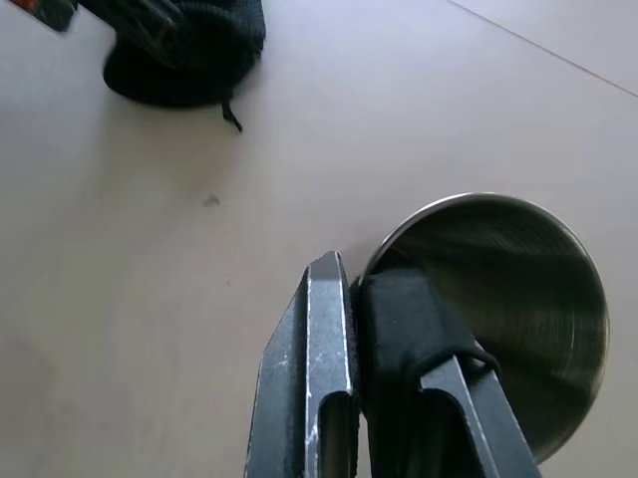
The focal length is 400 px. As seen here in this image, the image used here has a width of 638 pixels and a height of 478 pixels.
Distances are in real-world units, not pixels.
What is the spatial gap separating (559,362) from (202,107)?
216mm

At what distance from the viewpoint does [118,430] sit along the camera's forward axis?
0.554 feet

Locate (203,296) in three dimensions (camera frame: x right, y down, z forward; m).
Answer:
(-0.054, 0.028, 0.191)

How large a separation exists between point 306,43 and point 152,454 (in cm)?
24.0

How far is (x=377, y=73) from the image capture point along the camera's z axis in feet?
0.791

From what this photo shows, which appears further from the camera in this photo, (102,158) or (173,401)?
(102,158)

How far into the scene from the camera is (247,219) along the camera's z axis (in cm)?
20.6

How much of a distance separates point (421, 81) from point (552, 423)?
0.198 m

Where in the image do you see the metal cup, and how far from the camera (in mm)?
[519,300], 122 mm

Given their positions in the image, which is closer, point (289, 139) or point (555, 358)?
point (555, 358)

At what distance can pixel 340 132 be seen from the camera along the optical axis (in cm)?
22.5

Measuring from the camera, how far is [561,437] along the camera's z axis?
10.2 centimetres

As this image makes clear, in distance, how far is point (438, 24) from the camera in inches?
10.13

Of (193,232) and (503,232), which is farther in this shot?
(193,232)

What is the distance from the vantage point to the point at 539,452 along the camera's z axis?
0.100m

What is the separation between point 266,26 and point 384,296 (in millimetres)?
239

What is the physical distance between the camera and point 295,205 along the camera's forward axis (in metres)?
0.209

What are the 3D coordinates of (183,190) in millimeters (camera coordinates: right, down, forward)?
(-71, -26, 214)
